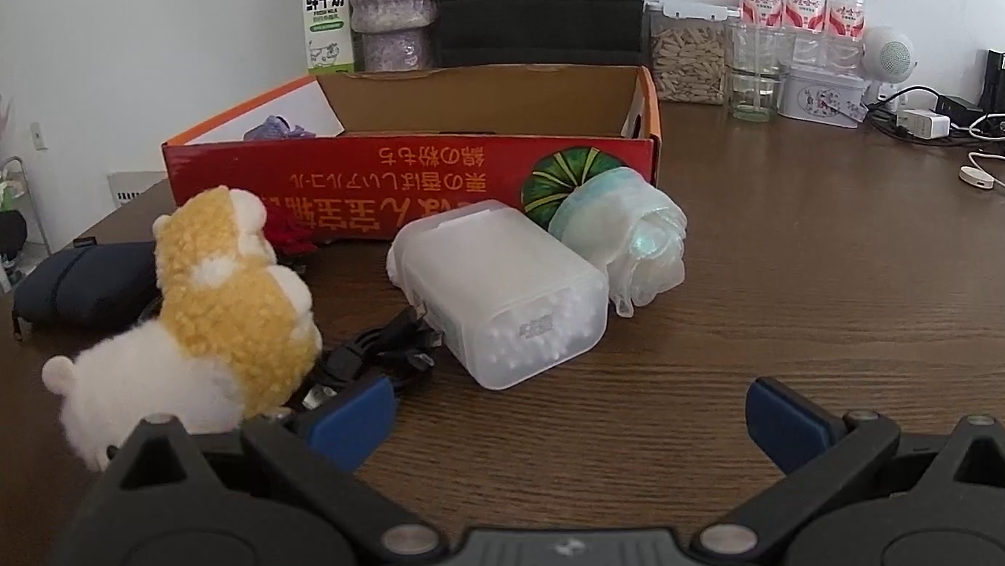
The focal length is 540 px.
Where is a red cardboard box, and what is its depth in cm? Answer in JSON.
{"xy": [402, 148], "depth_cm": 27.7}
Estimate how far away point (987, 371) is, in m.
0.209
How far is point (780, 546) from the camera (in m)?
0.056
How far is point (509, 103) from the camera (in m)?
0.491
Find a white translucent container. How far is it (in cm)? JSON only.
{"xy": [516, 305], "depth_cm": 20.0}
